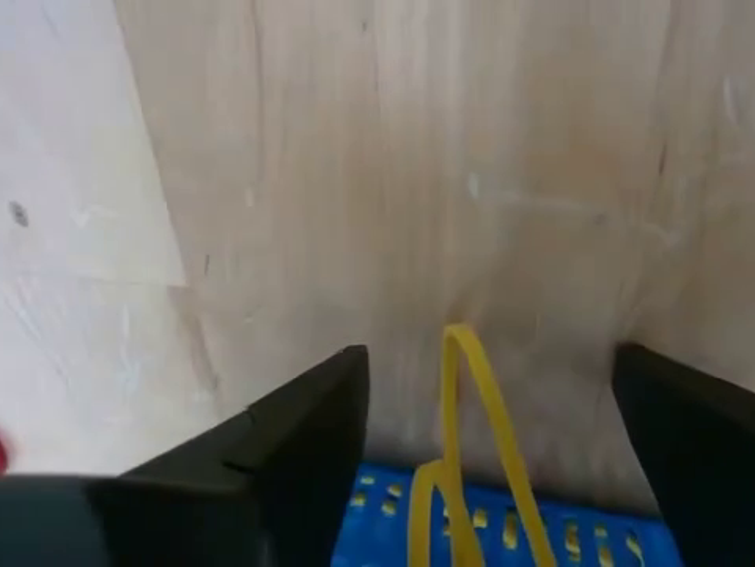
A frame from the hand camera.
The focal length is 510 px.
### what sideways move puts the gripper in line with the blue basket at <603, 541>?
It's 0.025 metres to the right.

